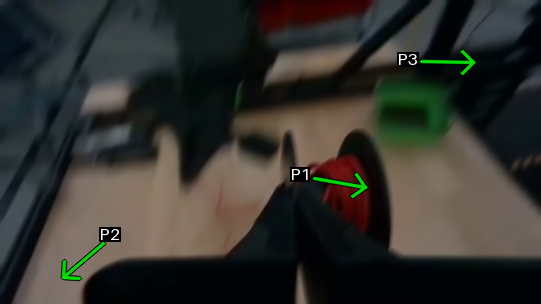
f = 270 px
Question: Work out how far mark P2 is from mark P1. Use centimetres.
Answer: 43.6 cm

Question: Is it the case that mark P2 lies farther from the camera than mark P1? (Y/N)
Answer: Y

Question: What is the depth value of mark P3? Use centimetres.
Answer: 56.6 cm

